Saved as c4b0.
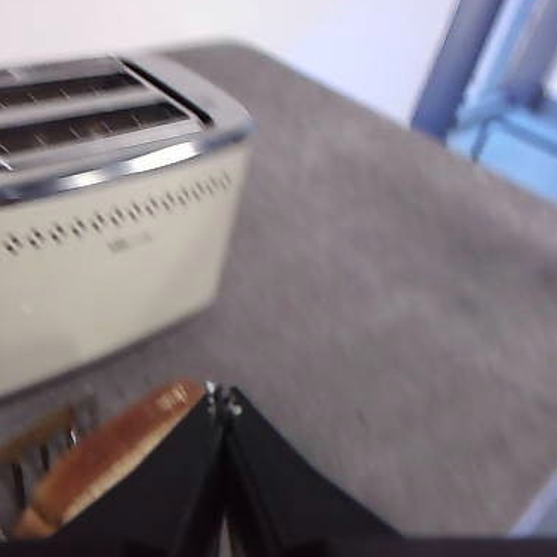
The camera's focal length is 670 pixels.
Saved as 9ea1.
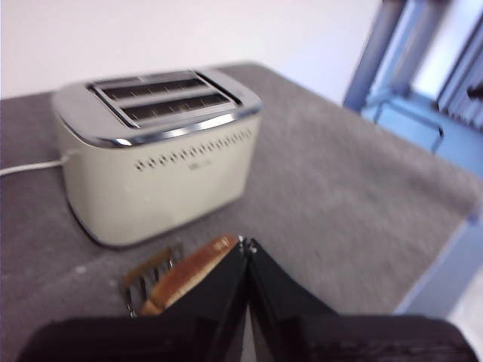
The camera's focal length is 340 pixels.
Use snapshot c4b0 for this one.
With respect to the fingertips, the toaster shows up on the left side of the frame.
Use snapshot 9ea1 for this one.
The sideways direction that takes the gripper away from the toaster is right.
